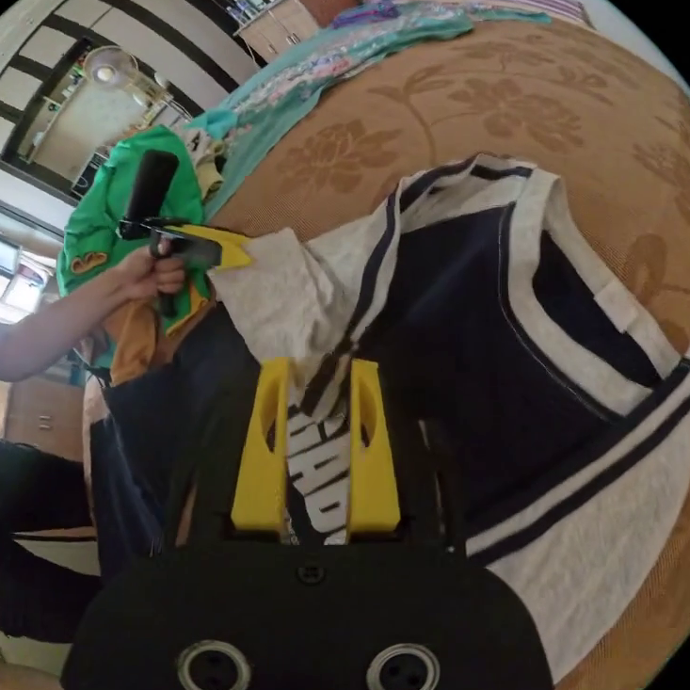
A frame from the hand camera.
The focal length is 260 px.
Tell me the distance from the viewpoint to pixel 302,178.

approx. 35.7 cm

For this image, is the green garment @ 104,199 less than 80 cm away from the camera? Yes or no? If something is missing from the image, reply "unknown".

yes

